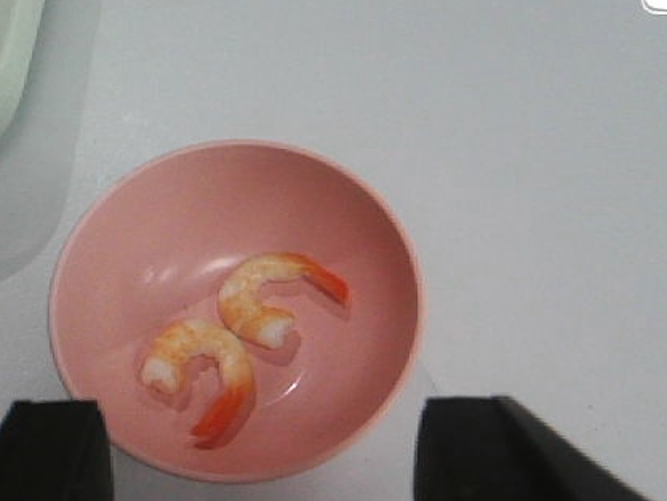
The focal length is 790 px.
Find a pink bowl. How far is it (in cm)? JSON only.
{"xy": [147, 260], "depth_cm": 33.4}
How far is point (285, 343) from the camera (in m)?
0.333
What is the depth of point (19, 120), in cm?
40.6
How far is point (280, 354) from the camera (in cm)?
33.2
